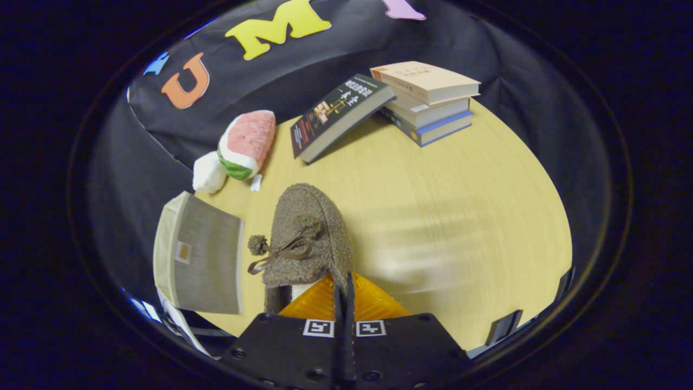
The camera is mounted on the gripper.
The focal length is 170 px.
[request] Judging by depth only, is the dark-covered book seen at (x=338, y=116) nearer to the viewer than the plush watermelon slice seen at (x=246, y=143)?
[reply] yes
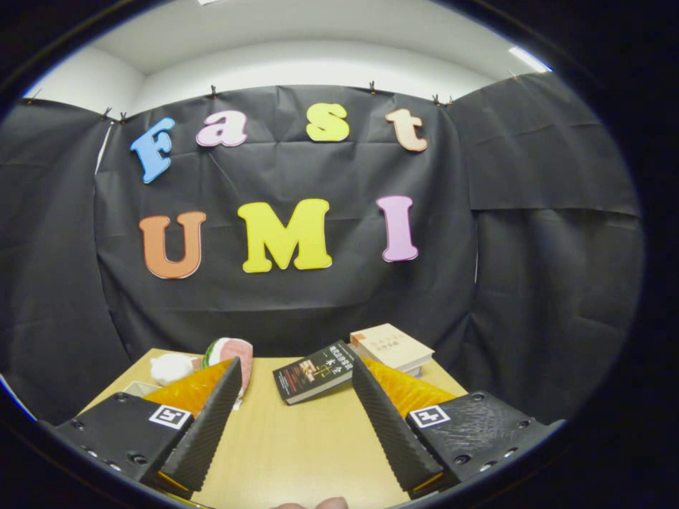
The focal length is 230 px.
[request] Judging by depth only, is the dark-covered book seen at (x=314, y=372) nearer to the viewer than the black cloth wall seen at (x=298, y=284)?
[reply] yes
